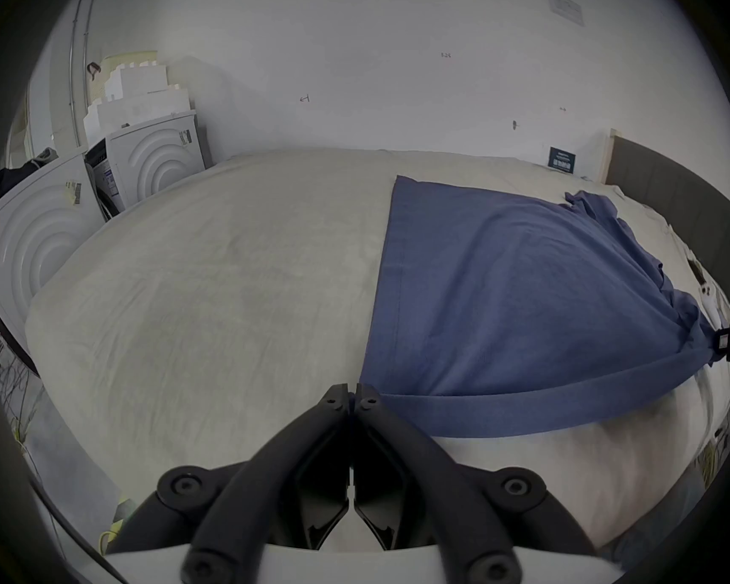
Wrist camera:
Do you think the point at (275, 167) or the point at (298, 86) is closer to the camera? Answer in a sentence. The nearer to the camera, of the point at (275, 167) and the point at (298, 86), is the point at (275, 167).
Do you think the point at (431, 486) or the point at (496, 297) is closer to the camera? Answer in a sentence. The nearer to the camera, of the point at (431, 486) and the point at (496, 297), is the point at (431, 486).
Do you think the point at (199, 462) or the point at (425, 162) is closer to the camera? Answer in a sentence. The nearer to the camera, of the point at (199, 462) and the point at (425, 162), is the point at (199, 462).
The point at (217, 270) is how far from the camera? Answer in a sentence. Looking through the camera, the point at (217, 270) is about 26.4 cm away.
